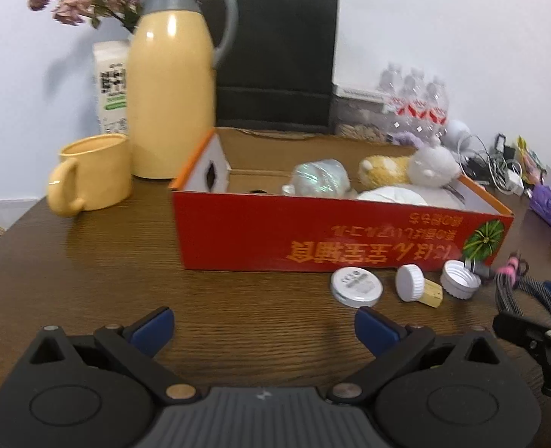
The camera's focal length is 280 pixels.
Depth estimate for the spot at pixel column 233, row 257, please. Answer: 21.9 centimetres
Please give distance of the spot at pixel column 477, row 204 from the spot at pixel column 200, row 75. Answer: 39.5 centimetres
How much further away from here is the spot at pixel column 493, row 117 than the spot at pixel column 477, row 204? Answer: 32.4 centimetres
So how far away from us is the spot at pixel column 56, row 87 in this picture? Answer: 51.0 centimetres
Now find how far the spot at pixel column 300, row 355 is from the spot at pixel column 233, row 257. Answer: 9.3 centimetres
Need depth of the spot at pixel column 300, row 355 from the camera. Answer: 16.3 centimetres
